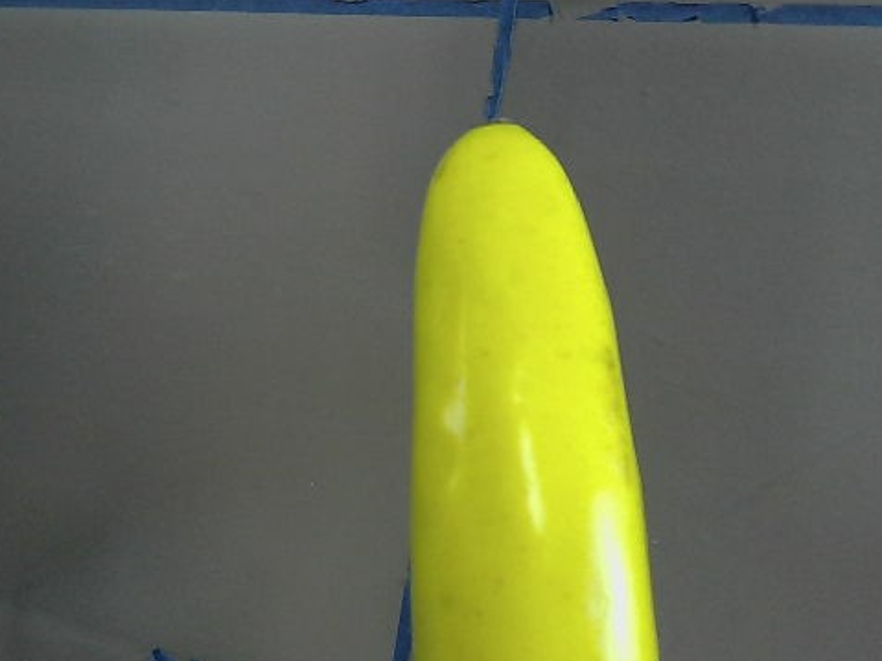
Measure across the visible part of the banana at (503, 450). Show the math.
Physical span ≈ 3.5 cm
Edges: (413, 453), (632, 447)
Apparent span = √((632 − 413)² + (453 − 447)²) = 219 px
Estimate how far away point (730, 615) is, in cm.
40.5
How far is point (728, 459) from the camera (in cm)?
40.9
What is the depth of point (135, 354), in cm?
53.1
